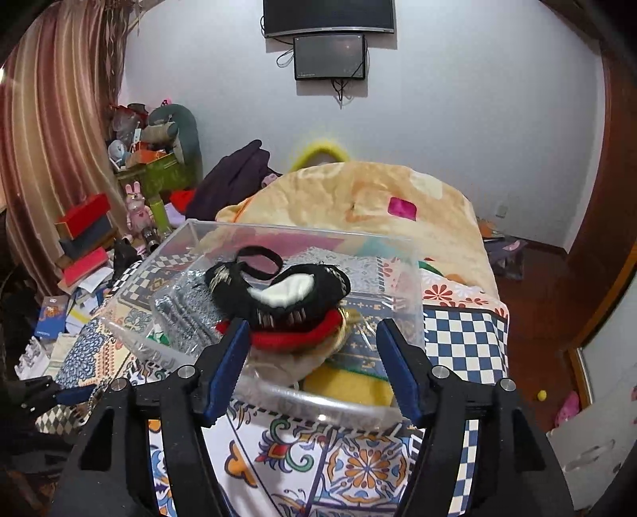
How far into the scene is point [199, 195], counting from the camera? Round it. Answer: roughly 81 centimetres
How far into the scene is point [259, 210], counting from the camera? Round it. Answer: roughly 70 centimetres
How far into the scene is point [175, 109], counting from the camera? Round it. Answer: roughly 127 centimetres
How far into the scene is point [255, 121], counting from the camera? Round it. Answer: roughly 135 centimetres
